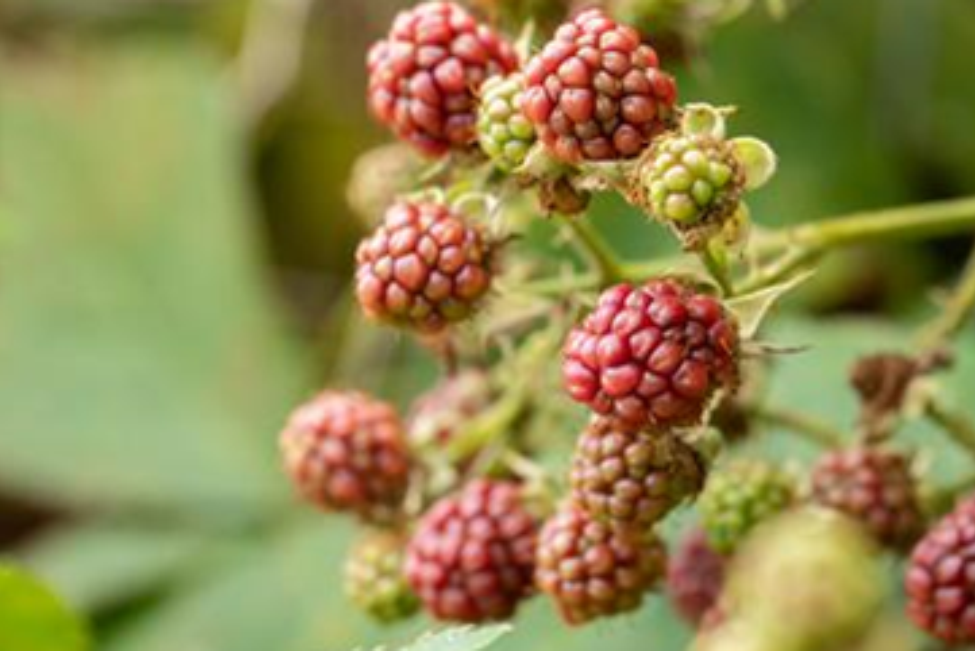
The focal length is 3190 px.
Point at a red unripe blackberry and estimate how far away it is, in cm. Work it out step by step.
Pixel: (652, 355)
Endpoints: (565, 371), (735, 339)
Size in pixels = √((735 − 565)² + (371 − 339)²) = 173 px
Actual size ≈ 1.5 cm
Distance = focal length × actual size ÷ size in pixels = 3190 × 1.5 ÷ 173 = 27.7 cm
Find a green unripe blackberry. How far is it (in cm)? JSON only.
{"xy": [690, 185], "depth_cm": 27.0}
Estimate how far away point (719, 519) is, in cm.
30.4
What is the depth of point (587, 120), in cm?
27.1
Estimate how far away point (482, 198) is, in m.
0.297
